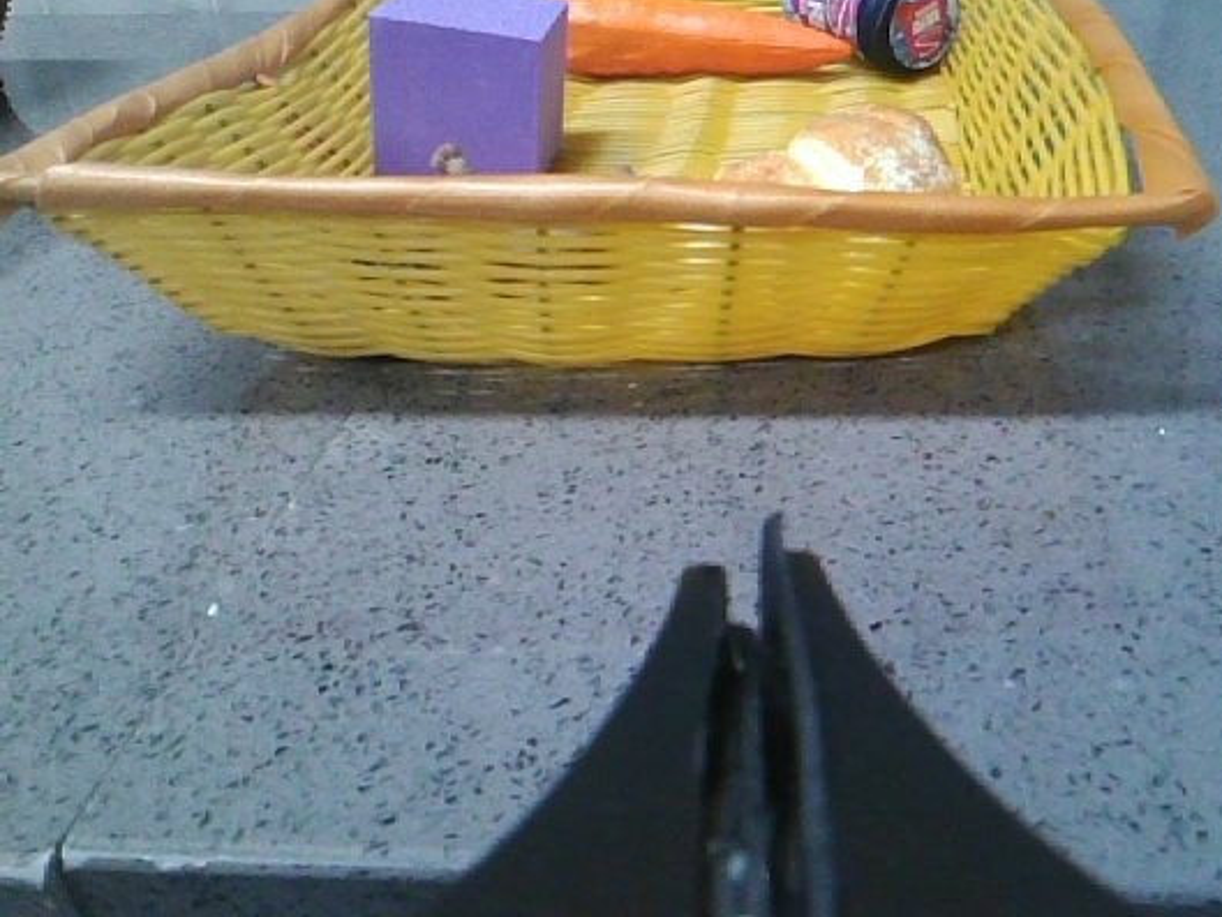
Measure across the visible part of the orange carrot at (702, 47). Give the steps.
Actual size ~ 3.3 cm
Opposite edges: (702, 1), (702, 75)
Size in pixels = 75 - 1 = 74 px
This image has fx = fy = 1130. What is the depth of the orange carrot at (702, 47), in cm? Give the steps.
Depth = focal length * actual size / size in pixels = 1130 * 3.3 / 74 = 50.4 cm
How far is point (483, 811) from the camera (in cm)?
18.9
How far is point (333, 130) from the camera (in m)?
0.417
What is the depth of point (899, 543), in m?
0.246
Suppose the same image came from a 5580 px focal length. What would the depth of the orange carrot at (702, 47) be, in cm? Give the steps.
Depth = focal length * actual size / size in pixels = 5580 * 3.3 / 74 = 248.8 cm
